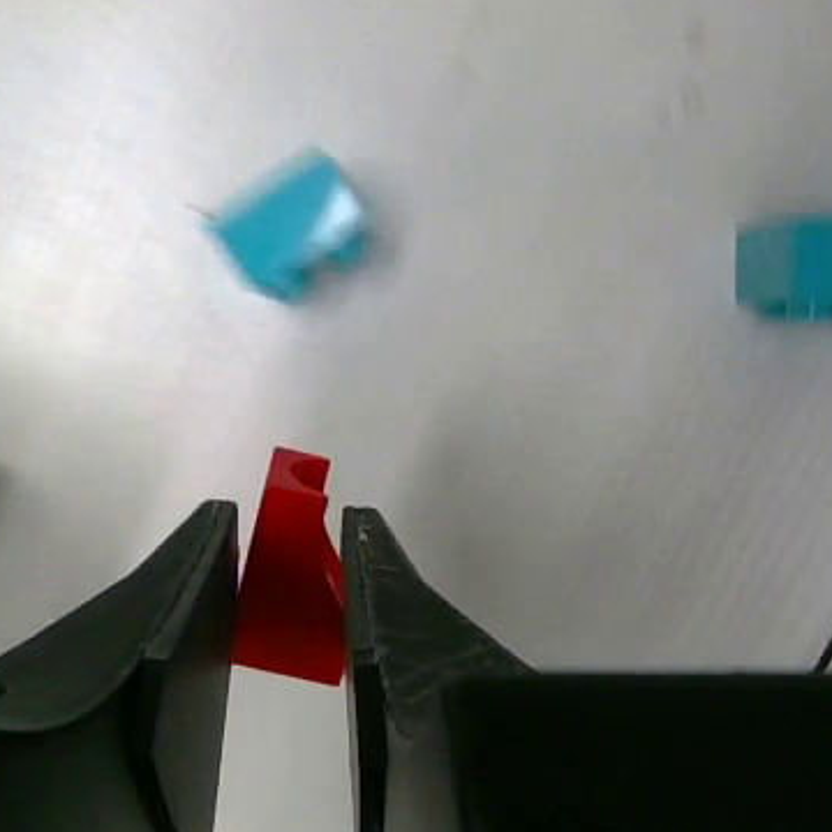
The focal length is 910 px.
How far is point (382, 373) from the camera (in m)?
0.241
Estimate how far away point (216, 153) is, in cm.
23.6
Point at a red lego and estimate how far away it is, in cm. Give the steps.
Position in the image: (290, 595)
Edge pixels: (288, 675), (306, 454)
Size in pixels = √((306 − 288)² + (675 − 454)²) = 222 px
Actual size ≈ 3.5 cm
Distance from the camera = focal length × actual size / size in pixels = 910 × 3.5 / 222 = 14.3 cm
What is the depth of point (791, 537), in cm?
24.0
